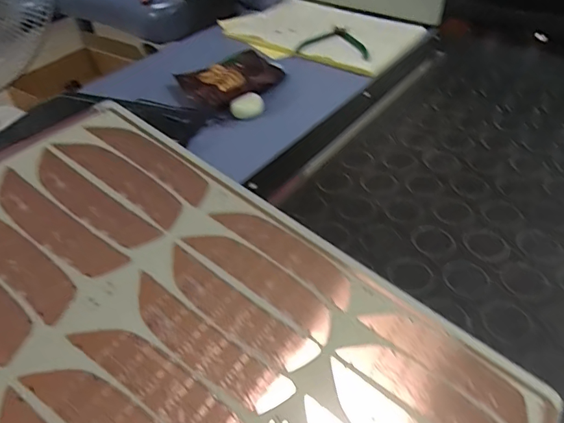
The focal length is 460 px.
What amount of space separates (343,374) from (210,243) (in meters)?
0.142

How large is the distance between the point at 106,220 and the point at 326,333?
0.187 meters

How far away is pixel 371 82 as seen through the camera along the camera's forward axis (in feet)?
2.411

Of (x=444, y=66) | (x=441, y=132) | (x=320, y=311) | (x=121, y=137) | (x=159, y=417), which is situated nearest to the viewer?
(x=159, y=417)

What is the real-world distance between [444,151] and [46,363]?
0.490 meters

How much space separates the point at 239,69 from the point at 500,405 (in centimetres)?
60.6

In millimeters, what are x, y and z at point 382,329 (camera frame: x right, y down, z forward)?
(76, 89, 347)

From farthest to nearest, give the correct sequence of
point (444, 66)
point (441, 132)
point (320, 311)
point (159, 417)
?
point (444, 66), point (441, 132), point (320, 311), point (159, 417)

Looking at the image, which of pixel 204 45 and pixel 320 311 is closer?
pixel 320 311

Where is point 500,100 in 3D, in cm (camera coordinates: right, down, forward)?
(32.1, -16.4, 68.0)

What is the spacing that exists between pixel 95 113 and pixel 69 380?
0.245 m

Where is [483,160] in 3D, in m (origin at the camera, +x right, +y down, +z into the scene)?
(0.247, -0.062, 0.565)

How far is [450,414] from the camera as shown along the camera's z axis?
318 millimetres

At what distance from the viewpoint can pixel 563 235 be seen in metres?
0.469

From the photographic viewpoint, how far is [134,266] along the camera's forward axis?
1.116 feet

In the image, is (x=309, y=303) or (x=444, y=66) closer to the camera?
(x=309, y=303)

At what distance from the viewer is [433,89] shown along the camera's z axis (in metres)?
0.700

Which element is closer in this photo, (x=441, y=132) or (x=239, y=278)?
(x=239, y=278)

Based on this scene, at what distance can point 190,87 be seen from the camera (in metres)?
0.747

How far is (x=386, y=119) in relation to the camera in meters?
0.637

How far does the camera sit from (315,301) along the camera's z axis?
1.151 feet

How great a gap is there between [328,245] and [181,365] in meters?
0.157

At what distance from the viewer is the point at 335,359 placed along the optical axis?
1.051ft
